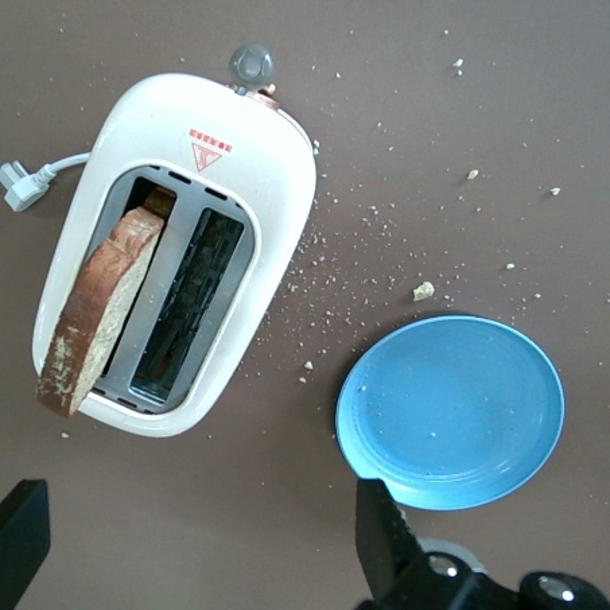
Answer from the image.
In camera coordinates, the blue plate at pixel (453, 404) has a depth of 48.0 centimeters.
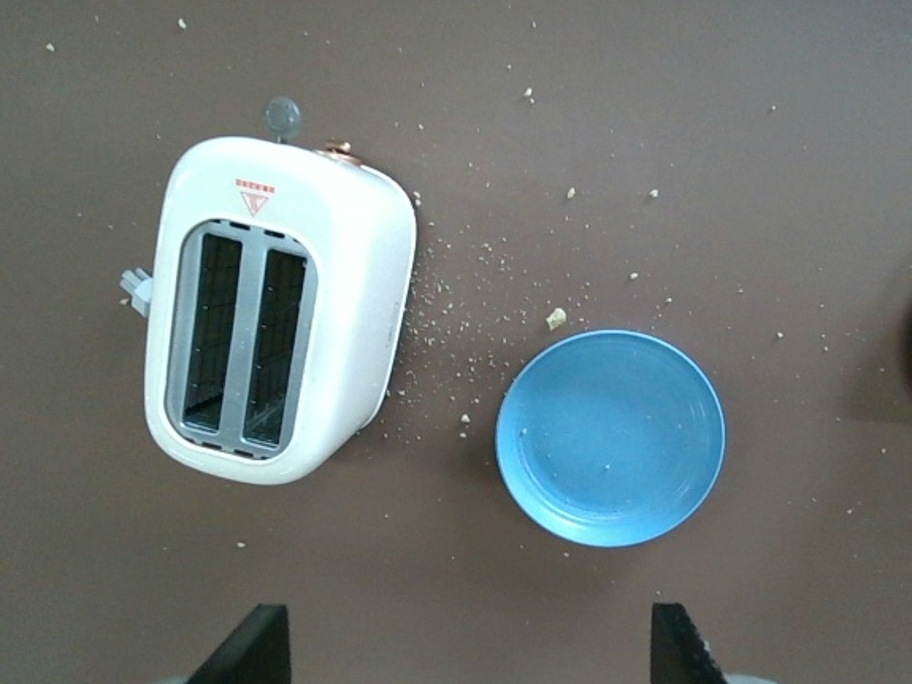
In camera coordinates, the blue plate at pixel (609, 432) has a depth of 55.0 centimeters.
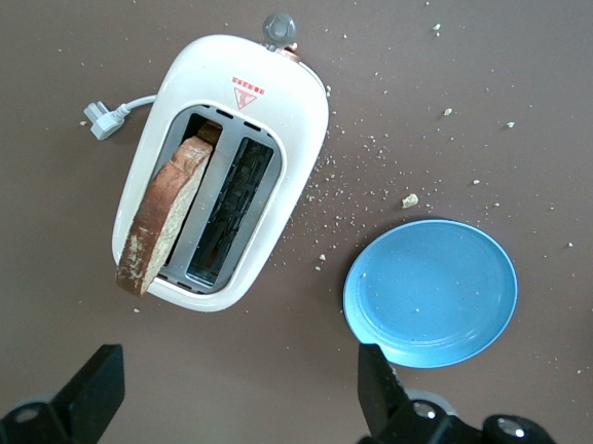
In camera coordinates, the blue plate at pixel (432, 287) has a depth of 48.1 centimeters.
